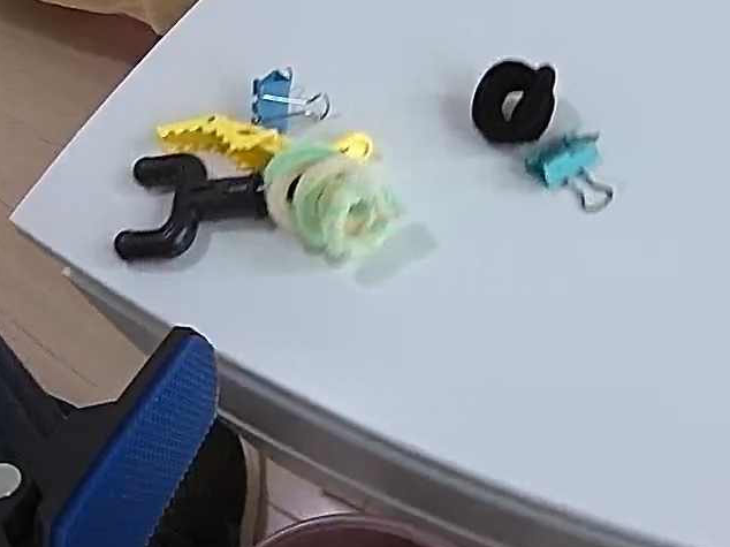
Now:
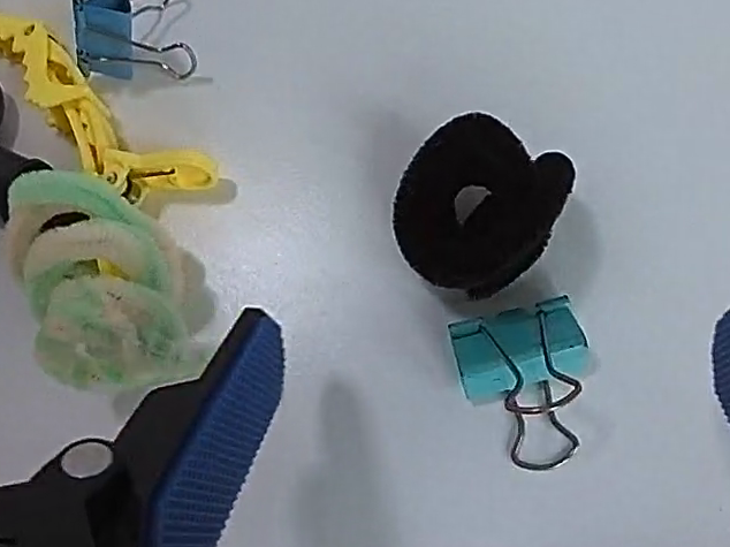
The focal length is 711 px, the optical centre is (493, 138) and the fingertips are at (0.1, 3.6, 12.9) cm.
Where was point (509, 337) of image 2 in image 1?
[556, 156]
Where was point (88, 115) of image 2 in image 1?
[280, 142]
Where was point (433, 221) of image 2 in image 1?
[497, 119]
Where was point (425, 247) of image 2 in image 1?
[499, 130]
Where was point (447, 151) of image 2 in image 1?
[492, 82]
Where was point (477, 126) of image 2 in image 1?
[502, 66]
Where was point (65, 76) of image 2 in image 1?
[251, 132]
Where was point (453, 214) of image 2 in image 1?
[502, 115]
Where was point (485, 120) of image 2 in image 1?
[505, 63]
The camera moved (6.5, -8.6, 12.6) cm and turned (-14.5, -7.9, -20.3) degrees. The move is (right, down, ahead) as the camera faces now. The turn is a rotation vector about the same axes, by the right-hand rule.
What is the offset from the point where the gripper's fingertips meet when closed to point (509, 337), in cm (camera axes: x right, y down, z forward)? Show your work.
Same point in image 1: (556, 156)
Lens distortion: small
With the camera's turn undone = (556, 156) rotated by (14.5, 7.9, 20.3) degrees = (679, 15)
Parallax in y = 15 - 337 = -322 px
Pixels from centre = 15 - 138 = -123 px
Depth = (focal length * move down - pixels from centre * move ahead) / parallax = (711 * (-8.6) - (-123) * 12.6) / (-322) = (-6114.6 - (-1549.8)) / (-322) = -4564.8 / (-322) = 14.2 cm
Right of the camera = (x - centre x) * depth / focal length = (509 - 493) * 14.2 / 711 = 0.3 cm
Down from the camera = (y - centre y) * depth / focal length = (337 - 138) * 14.2 / 711 = 4.0 cm
Offset = (right, down, depth) - fingertips = (0.3, 4.0, 14.2) - (0.1, 3.6, 12.9) = (0.2, 0.4, 1.3) cm
Between the fingers? maybe
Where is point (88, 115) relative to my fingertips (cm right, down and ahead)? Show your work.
Same point in image 1: (280, 142)
Lens distortion: too large to triangulate
Depth by eye: about 15.0 cm
Right of the camera: about -9.7 cm
Down from the camera: about -0.5 cm
Offset = (right, down, depth) - fingertips = (-9.7, -0.5, 15.0) - (0.1, 3.6, 12.9) = (-9.8, -4.1, 2.1) cm
Between the fingers? no
